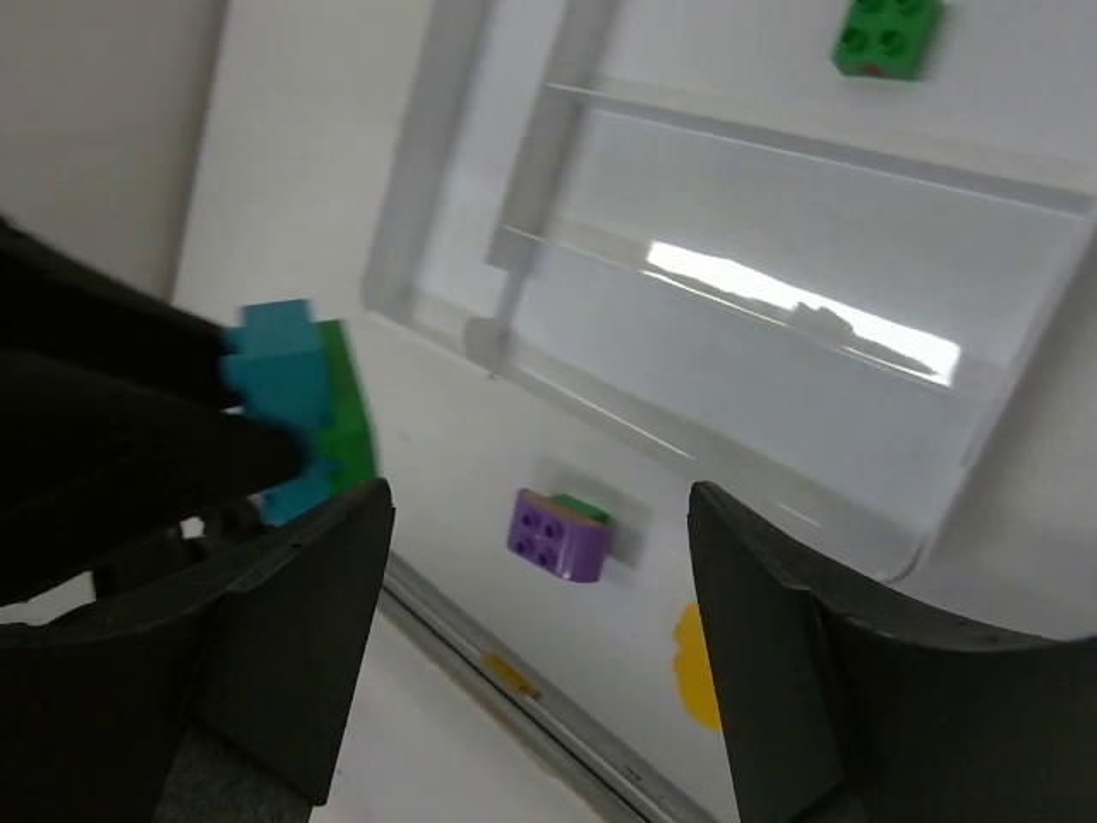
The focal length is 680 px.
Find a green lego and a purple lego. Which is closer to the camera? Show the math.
Green lego: at (885, 35), depth ≈ 27.5 cm
Purple lego: at (561, 540), depth ≈ 35.7 cm
Depths: 27.5 < 35.7
Answer: green lego
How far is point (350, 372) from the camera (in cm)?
18.8
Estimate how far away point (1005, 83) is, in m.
0.267
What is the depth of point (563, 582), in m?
0.405
